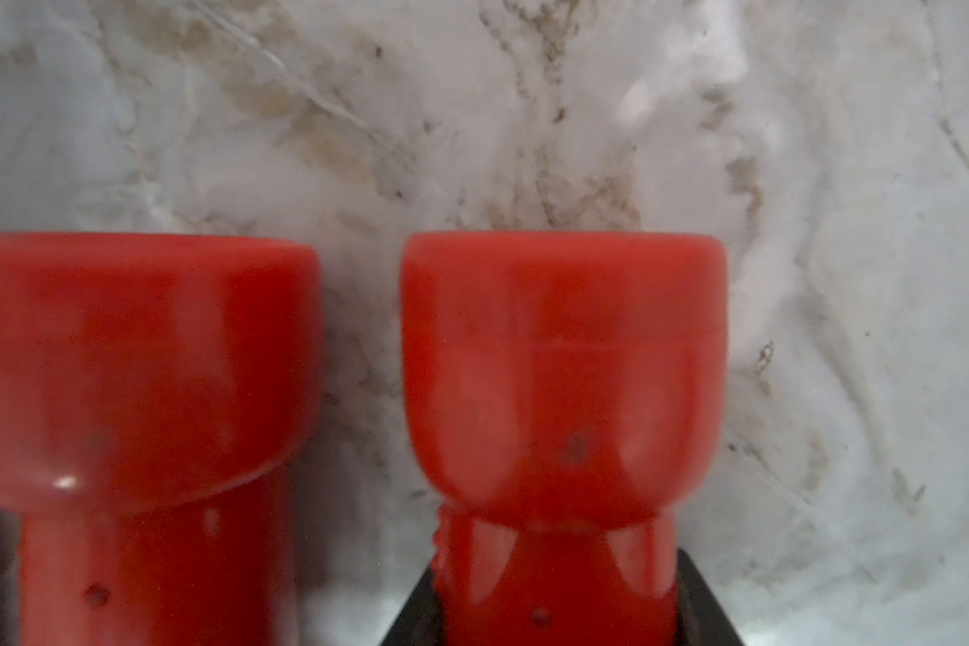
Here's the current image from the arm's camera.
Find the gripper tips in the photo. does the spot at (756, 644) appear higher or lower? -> In the photo, the spot at (756, 644) appears lower than the gripper tips.
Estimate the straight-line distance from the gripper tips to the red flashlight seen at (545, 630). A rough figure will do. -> 3 centimeters, roughly.
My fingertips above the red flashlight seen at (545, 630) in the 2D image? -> Yes.
